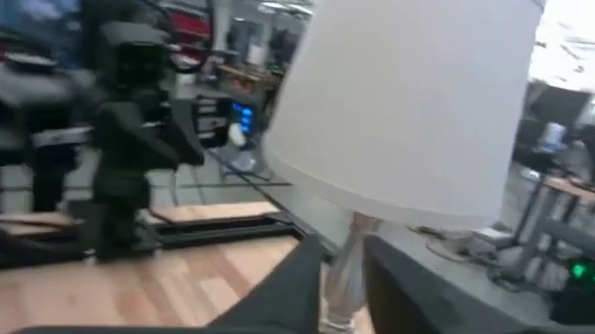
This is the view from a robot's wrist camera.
Prompt: Tell me the distance from the camera to point 370,210. Round it.
Response: 31 cm.

Prompt: Distance from camera to point 507,6: does it exceed 15 cm? Write 1 for yes and 0 for no.
Response: 1

Prompt: Depth reading at point 130,290? Round it.
Response: 56 cm.

Prompt: Estimate the distance between the camera and point 541,95. Round it.
Response: 304 cm.

Prompt: Tell me the distance from the viewpoint to point 565,43. Round it.
Response: 393 cm.

